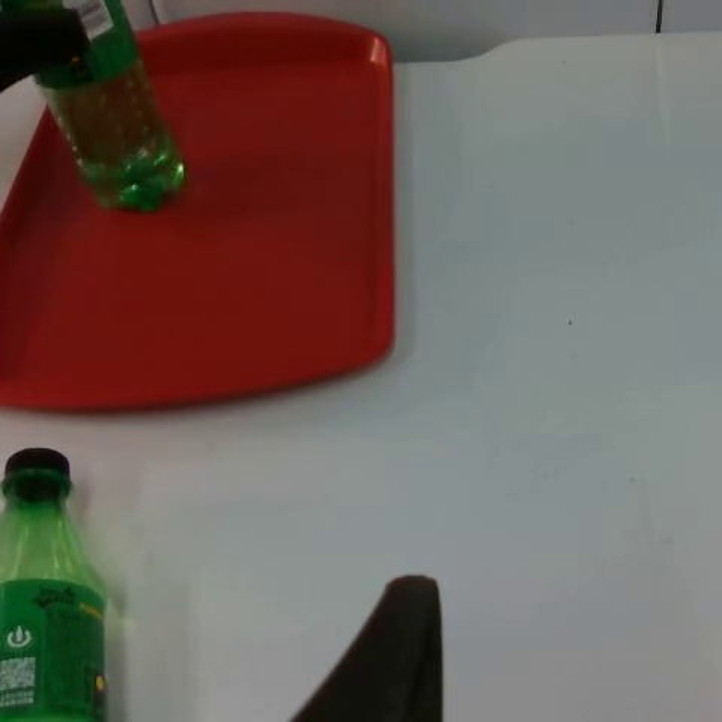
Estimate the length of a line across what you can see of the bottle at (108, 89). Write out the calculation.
Actual size ≈ 6.0 cm
Endpoints: (54, 115), (145, 72)
Size in pixels = √((145 − 54)² + (115 − 72)²) = 101 px
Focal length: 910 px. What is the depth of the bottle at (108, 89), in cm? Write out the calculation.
Depth = focal length × actual size ÷ size in pixels = 910 × 6.0 ÷ 101 = 54.1 cm
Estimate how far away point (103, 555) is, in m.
0.450
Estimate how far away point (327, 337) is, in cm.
53.0
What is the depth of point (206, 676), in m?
0.407
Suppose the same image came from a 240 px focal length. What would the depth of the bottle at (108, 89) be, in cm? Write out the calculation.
Depth = focal length × actual size ÷ size in pixels = 240 × 6.0 ÷ 101 = 14.3 cm
